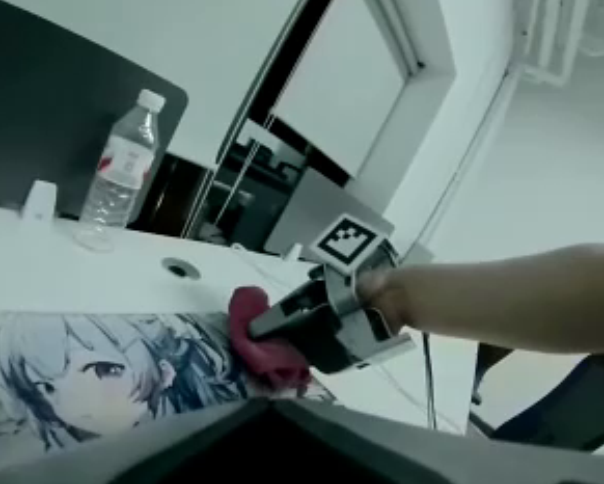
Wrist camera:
depth to the surface at column 7, row 190:
30 cm
the surface at column 19, row 358 z-depth:
18 cm
the surface at column 125, row 183 camera range:
36 cm
